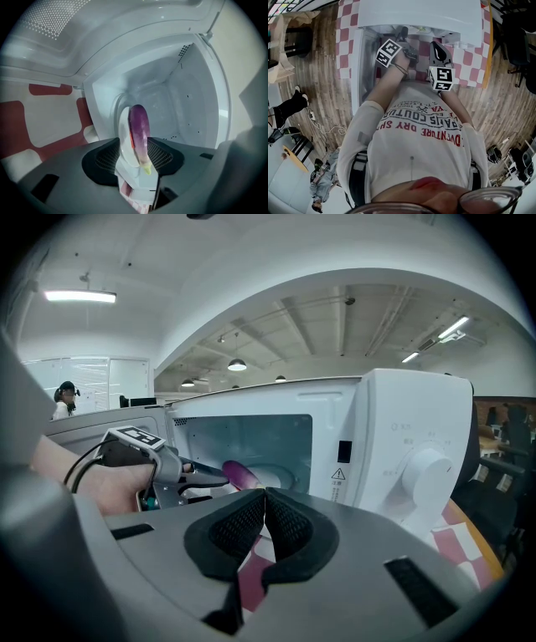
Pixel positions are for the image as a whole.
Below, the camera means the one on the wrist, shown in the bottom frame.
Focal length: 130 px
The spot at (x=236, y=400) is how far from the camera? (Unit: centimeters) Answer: 15.1 centimeters or so.
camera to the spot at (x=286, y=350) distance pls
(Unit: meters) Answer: About 4.380 meters.
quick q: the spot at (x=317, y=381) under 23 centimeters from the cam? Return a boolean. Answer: true
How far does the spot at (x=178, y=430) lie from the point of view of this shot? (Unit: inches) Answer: It's 9.8 inches away.
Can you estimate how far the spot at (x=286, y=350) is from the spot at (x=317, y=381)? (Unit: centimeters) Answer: 518.7 centimeters
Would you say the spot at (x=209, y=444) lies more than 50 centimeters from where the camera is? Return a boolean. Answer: false
